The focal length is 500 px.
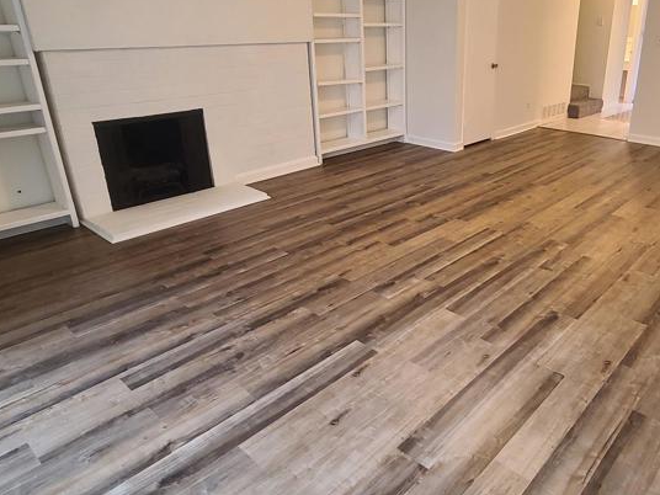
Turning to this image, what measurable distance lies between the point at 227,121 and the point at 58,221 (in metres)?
1.52

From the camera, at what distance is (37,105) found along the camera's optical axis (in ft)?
12.6

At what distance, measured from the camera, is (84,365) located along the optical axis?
257 centimetres

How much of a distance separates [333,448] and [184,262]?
196cm

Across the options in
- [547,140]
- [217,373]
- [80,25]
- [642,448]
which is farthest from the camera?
[547,140]

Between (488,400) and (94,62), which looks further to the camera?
(94,62)

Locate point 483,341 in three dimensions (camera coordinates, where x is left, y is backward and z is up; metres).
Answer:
(-0.76, -2.38, -0.46)

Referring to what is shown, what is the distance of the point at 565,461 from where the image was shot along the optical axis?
5.59 ft

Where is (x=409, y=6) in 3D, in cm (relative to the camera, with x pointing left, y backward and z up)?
(-94, -557, 278)

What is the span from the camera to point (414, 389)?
7.01 ft

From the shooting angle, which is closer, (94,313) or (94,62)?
(94,313)

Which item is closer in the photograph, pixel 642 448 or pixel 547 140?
pixel 642 448

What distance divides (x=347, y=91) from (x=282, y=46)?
1175 mm

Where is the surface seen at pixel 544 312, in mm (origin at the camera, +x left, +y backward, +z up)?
(-1164, -2553, -346)

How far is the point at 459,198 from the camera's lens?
426 cm

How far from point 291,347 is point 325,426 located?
0.56 metres

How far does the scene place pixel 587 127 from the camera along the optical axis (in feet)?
21.5

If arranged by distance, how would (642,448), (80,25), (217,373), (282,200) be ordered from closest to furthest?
(642,448) → (217,373) → (80,25) → (282,200)

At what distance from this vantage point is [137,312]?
117 inches

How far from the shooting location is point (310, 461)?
188 cm

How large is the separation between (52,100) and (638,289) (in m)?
4.08

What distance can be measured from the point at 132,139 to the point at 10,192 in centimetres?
89

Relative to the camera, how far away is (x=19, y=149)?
162 inches
